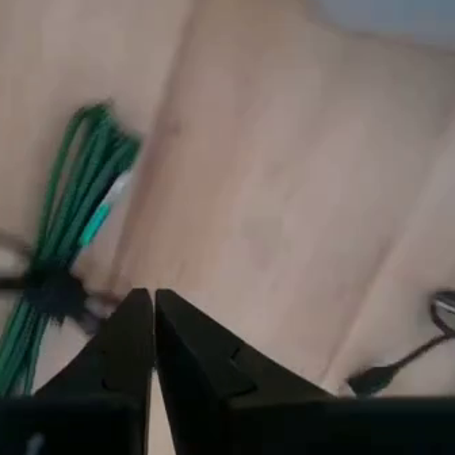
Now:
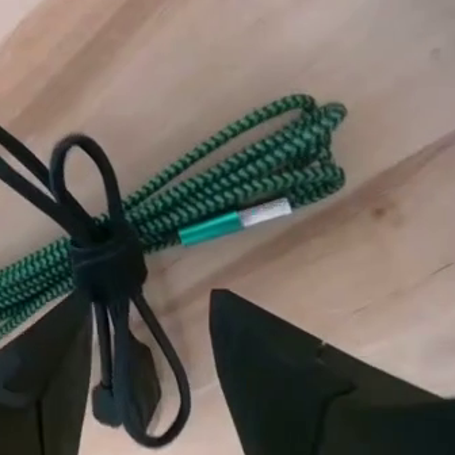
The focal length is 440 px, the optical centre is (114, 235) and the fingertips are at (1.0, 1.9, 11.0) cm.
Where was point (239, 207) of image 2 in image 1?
[102, 196]
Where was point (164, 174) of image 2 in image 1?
[47, 205]
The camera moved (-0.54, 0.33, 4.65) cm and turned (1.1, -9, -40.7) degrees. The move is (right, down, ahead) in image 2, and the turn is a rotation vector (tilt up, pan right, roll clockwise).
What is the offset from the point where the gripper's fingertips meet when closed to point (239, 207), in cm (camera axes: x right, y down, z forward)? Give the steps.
Match in image 1: (102, 196)
Lens distortion: small
Without the rotation = (102, 196) rotated by (-1.1, 9, 40.7) degrees = (192, 229)
Shift in x = 192 − 239 = -47 px
Pixels from centre = 192 − 114 = 78 px
Depth = (focal length × move right − pixels from centre × move ahead) ÷ shift = (440 × (-0.54) − 78 × 4.65) ÷ (-47) = (-237.6 − 362.7) ÷ (-47) = -600.3 ÷ (-47) = 12.8 cm
Right of the camera = (x − centre x) × depth ÷ focal length = (239 − 114) × 12.8 ÷ 440 = 3.6 cm
Down from the camera = (y − centre y) × depth ÷ focal length = (207 − 235) × 12.8 ÷ 440 = -0.8 cm
From the fingertips = (right, down, depth) − fingertips = (3.6, -0.8, 12.8) − (1.0, 1.9, 11.0) = (2.6, -2.7, 1.8) cm
Between the fingers? no
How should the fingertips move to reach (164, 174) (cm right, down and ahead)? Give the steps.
Match in image 1: (47, 205)
Lens distortion: small
Without the rotation = (47, 205) rotated by (-1.1, 9, 40.7) degrees = (144, 200)
Shift in y = 200 − 174 = 26 px
Pixels from centre = 200 − 235 = -35 px
Depth = (focal length × move down − pixels from centre × move ahead) ÷ shift = (440 × 0.33 − (-35) × 4.65) ÷ 26 = (145.2 − (-162.75)) ÷ 26 = 307.95 ÷ 26 = 11.8 cm
Right of the camera = (x − centre x) × depth ÷ focal length = (164 − 114) × 11.8 ÷ 440 = 1.3 cm
Down from the camera = (y − centre y) × depth ÷ focal length = (174 − 235) × 11.8 ÷ 440 = -1.6 cm
From the fingertips = (right, down, depth) − fingertips = (1.3, -1.6, 11.8) − (1.0, 1.9, 11.0) = (0.3, -3.5, 0.8) cm
Between the fingers? no
